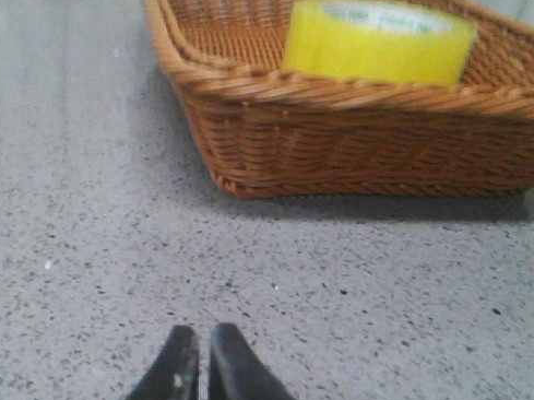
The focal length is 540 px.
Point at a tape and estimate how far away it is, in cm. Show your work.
Location: (366, 38)
Endpoints: (289, 33), (471, 45)
Size in the image = sqrt((471 - 289)^2 + (45 - 33)^2) = 182 px
Real size ≈ 10.2 cm
Depth = focal length * real size / size in the image = 540 * 10.2 / 182 = 30.3 cm
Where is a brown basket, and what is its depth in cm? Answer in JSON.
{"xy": [279, 132], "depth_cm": 21.6}
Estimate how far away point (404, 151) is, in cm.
23.5
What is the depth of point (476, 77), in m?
0.351
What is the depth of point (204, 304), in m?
0.193
